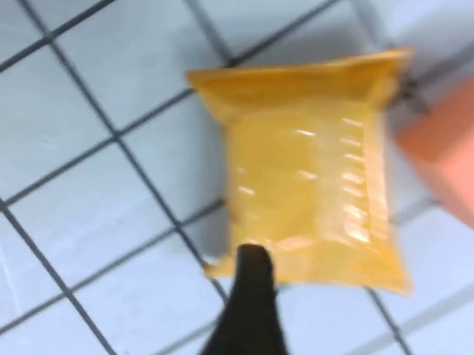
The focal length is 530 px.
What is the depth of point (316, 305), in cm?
20.4
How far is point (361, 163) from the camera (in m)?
0.169
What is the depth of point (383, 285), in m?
0.182
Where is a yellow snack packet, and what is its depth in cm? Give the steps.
Location: (308, 172)
Edge pixels: (298, 65), (298, 281)
Apparent size = 281 - 65 = 216 px
Physical size: about 7.2 cm
Depth = focal length * physical size / apparent size = 530 * 7.2 / 216 = 17.7 cm
